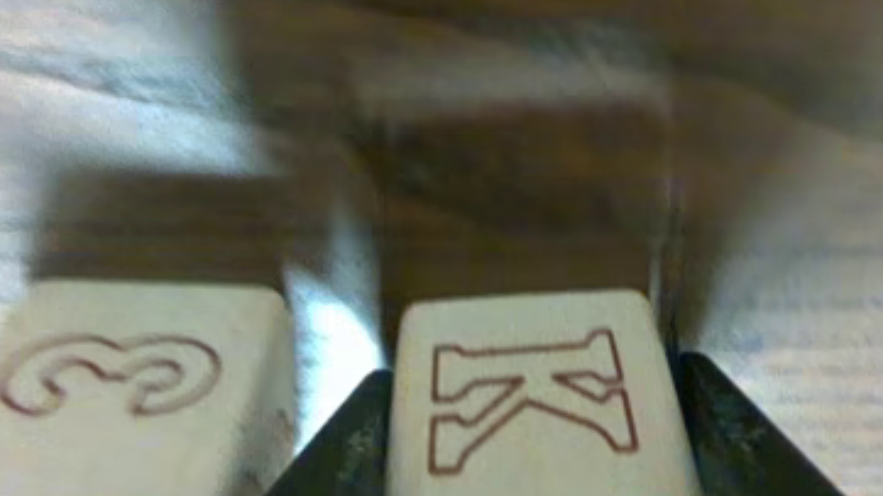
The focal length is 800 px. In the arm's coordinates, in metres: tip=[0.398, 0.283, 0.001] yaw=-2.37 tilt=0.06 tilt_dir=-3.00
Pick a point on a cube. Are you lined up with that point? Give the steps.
Cube: at (541, 475)
Where the gripper would land: (516, 391)
Gap right in the picture ~ 0.002 m
Gap up in the picture ~ 0.013 m (measured parallel to the ground, though from here the point appears below the landing spot)
Picture right, in the arm's axes = (cos(yaw), sin(yaw)) = (cos(-2.37), sin(-2.37)) = (-0.717, -0.697)
Picture up, in the arm's axes = (-sin(yaw), cos(yaw)) = (0.697, -0.717)
Move = gap right * picture right + gap up * picture up = 0.002 * (-0.717, -0.697) + 0.013 * (0.697, -0.717) = (0.008, -0.011) m
Target = tip + move = (0.398, 0.283) + (0.008, -0.011) = (0.406, 0.272) m
Length of the move = sqrt(0.008**2 + (-0.011)**2) = 0.014 m
Lined up (within 0.02 m)? 0.014 < 0.02, so yes
